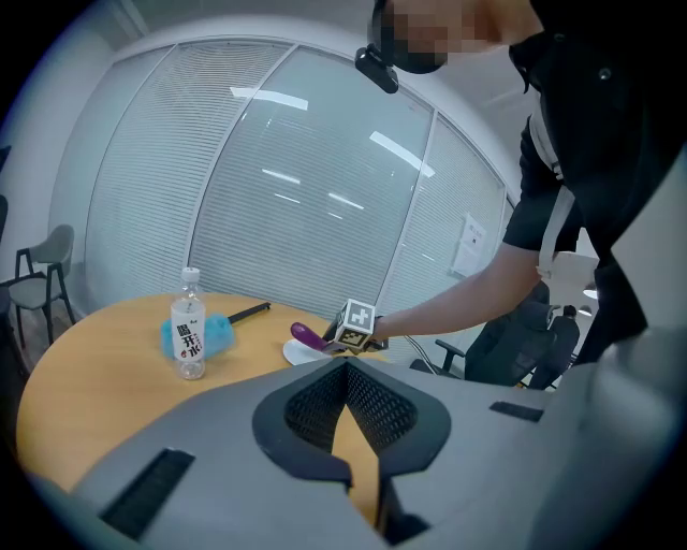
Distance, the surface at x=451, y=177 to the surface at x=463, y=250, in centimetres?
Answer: 55.5 centimetres.
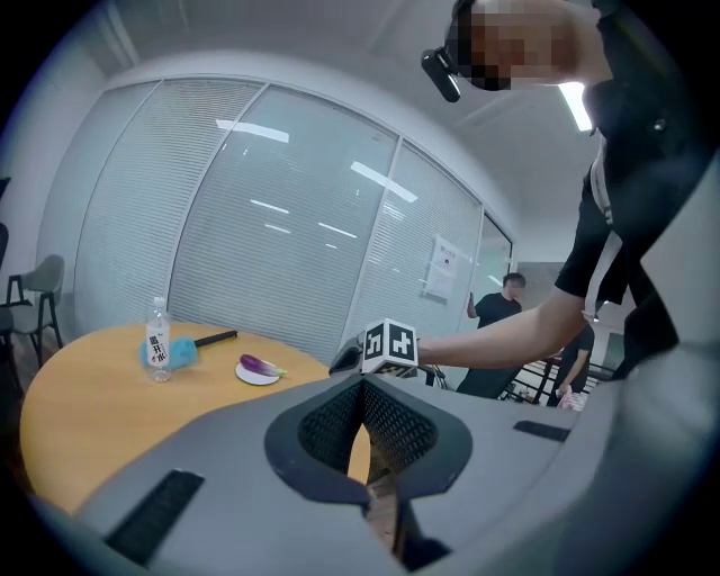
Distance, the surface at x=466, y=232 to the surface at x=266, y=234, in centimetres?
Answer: 160.5 centimetres.
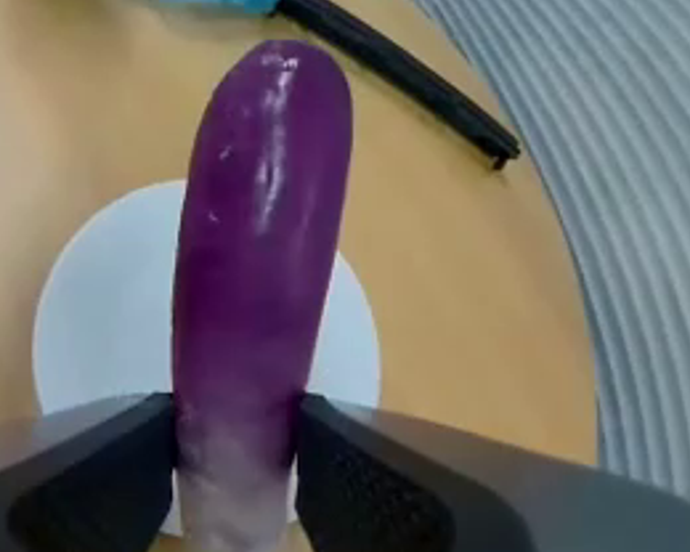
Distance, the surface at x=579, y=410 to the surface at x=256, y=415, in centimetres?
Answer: 32.7 centimetres.
